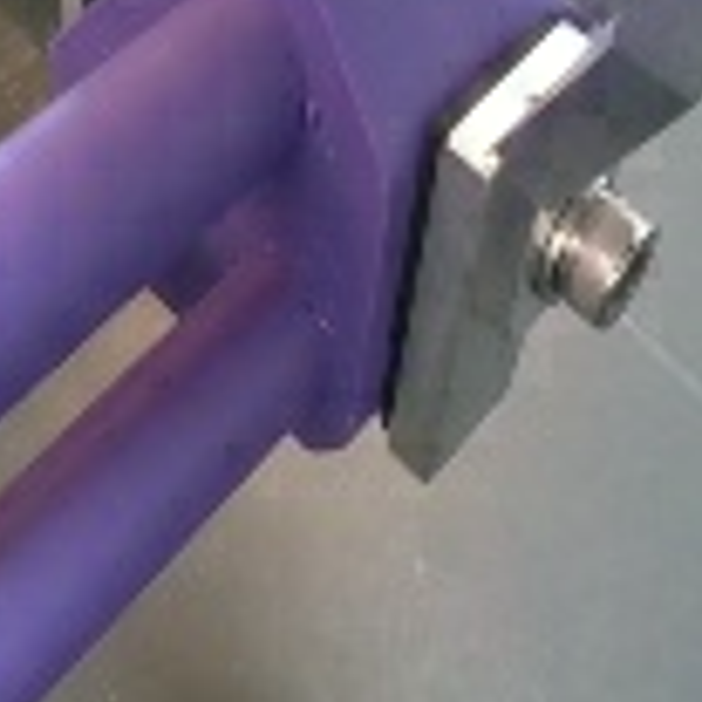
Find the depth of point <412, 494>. ~0.245 metres
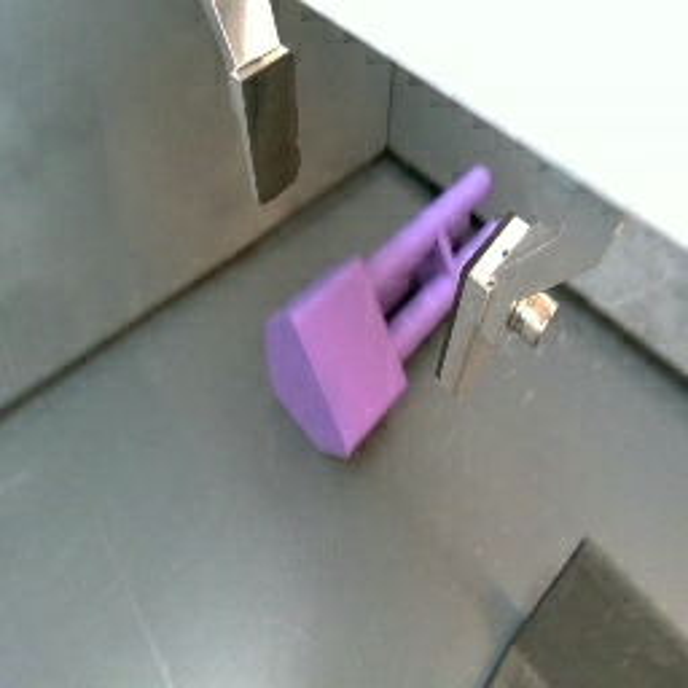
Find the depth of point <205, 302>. ~0.244 metres
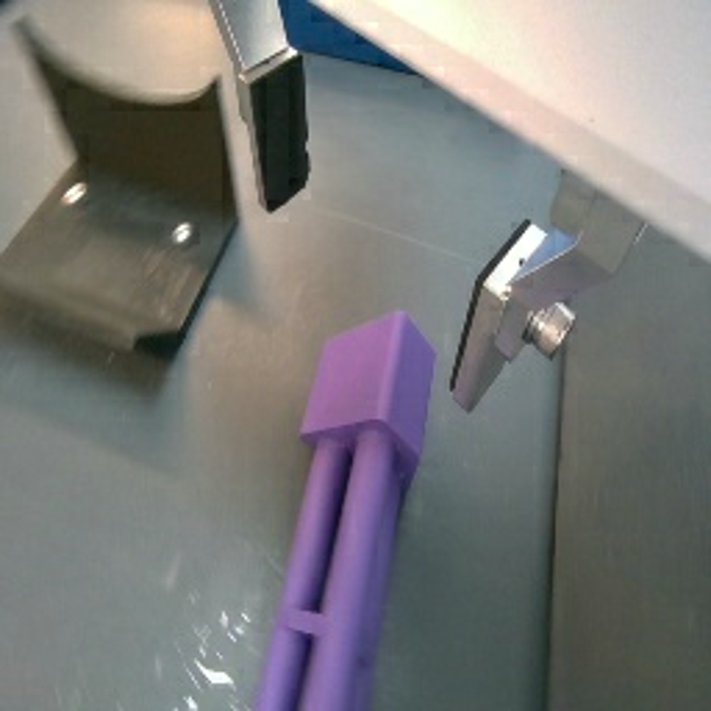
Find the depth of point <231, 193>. ~0.266 metres
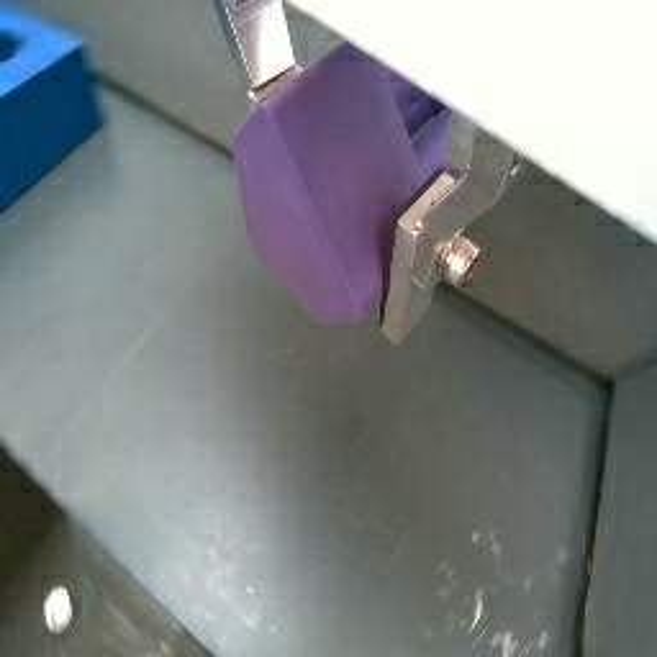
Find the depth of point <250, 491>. ~0.201 metres
